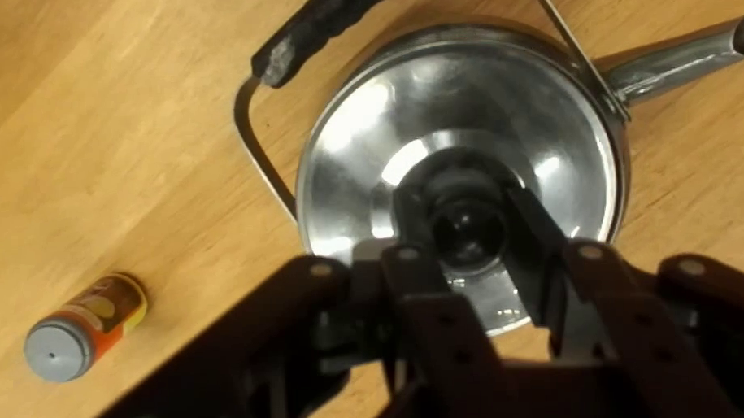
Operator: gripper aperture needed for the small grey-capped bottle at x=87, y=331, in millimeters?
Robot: 27 mm, roughly.
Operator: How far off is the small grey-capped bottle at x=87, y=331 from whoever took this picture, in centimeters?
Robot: Approximately 24.3 cm.
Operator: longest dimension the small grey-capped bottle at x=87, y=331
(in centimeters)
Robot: I make the small grey-capped bottle at x=87, y=331 about 5.7 cm.
